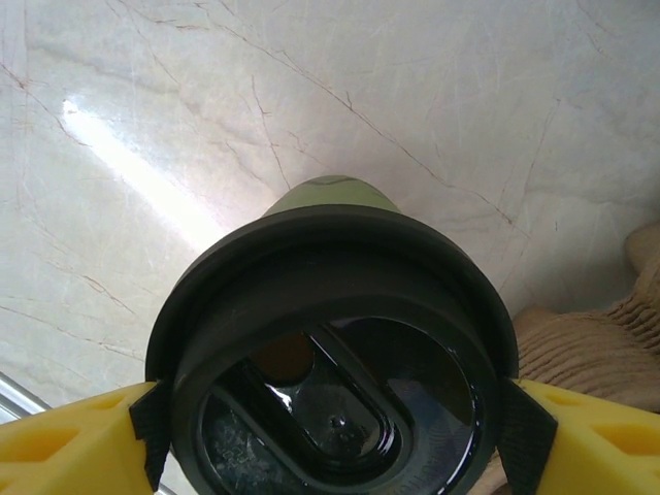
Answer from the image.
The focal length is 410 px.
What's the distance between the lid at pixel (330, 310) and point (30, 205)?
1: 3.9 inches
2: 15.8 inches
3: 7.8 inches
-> 3
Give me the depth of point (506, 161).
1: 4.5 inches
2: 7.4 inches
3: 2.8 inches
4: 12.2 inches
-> 2
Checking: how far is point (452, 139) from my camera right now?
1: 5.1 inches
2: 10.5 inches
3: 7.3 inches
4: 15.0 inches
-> 3
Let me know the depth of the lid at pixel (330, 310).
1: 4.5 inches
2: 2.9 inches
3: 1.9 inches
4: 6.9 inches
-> 2
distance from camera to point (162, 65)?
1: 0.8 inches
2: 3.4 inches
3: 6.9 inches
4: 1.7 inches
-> 3
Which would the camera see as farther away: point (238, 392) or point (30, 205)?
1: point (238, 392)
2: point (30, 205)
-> 2
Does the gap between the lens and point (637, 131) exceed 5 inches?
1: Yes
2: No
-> 1
